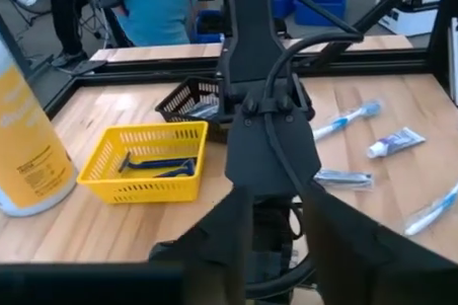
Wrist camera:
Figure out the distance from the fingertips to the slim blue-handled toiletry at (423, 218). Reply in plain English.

Something like 0.335 metres.

